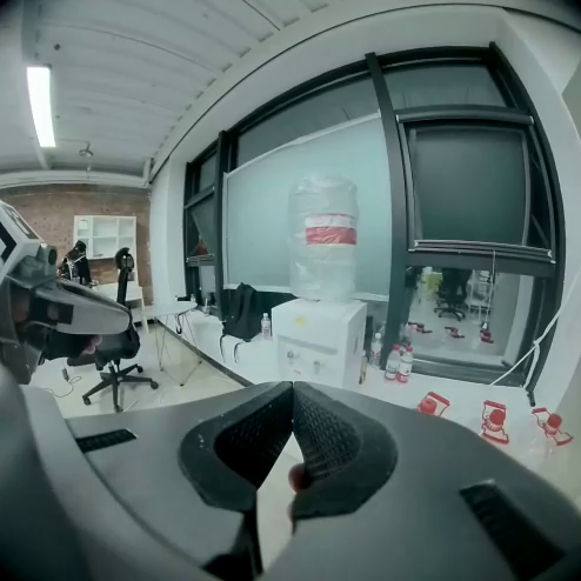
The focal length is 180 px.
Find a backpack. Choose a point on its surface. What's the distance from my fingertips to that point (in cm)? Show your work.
Where the fingertips would meet: pixel (281, 377), depth ≈ 10.7 cm
Backpack: pixel (242, 322), depth ≈ 146.3 cm
Ahead = object depth − fingertip depth = 146.3 − 10.7 = 135.6 cm
Right of the fingertips ≈ -41.6 cm
Down from the fingertips ≈ 19.5 cm
Distance = √(ahead² + right² + down²) = √(135.6² + (-41.6)² + 19.5²) = 143.2 cm
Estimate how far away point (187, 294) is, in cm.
240.4
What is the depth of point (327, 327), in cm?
55.0
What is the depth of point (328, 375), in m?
0.59
